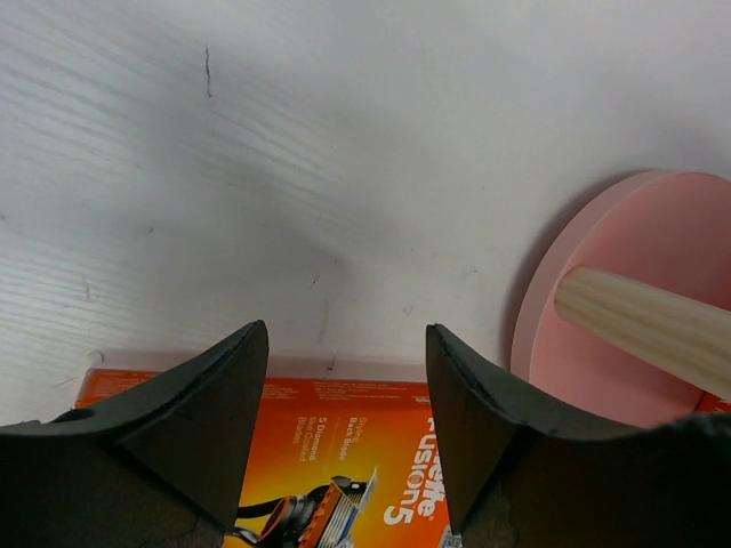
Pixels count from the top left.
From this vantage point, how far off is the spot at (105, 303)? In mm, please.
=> Approximately 171 mm.
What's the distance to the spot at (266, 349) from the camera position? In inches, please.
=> Approximately 5.9 in.
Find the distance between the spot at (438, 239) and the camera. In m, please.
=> Approximately 0.215 m.
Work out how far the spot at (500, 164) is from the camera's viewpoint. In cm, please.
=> Approximately 21.6 cm.
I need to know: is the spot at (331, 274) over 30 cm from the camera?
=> No.
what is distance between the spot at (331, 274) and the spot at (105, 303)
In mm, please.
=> Approximately 91 mm.
